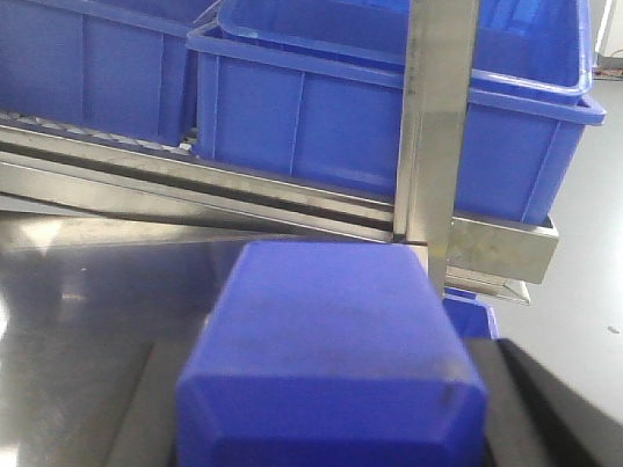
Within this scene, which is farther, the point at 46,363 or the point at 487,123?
the point at 487,123

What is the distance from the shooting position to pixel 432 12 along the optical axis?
0.524 metres

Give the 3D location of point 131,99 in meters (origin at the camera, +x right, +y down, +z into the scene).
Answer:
(-0.232, -0.174, 0.751)

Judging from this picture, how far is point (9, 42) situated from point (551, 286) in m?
1.679

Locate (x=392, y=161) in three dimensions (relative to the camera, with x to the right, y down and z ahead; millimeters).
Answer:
(96, -85, 680)

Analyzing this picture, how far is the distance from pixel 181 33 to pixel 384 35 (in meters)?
0.326

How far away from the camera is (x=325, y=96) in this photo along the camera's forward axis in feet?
2.152

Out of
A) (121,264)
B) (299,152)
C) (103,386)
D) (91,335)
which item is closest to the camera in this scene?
(103,386)

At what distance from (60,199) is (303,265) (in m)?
0.647

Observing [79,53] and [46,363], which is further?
[79,53]

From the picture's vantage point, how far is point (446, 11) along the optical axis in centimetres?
52.1

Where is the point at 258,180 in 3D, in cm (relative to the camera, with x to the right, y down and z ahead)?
(-6.4, -6.4, 68.8)

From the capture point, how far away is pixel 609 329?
1.675m

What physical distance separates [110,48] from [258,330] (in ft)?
2.348

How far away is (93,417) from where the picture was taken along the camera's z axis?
3.49 inches

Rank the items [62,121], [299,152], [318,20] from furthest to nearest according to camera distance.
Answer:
[318,20], [62,121], [299,152]

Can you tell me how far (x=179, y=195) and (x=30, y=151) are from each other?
19.5cm

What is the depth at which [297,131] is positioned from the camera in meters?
0.682

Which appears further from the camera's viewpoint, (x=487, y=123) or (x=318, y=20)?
(x=318, y=20)

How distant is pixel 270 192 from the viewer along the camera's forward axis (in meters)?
0.693

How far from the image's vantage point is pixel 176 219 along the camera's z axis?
691 mm

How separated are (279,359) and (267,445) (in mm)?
11

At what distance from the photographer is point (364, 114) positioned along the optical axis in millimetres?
658
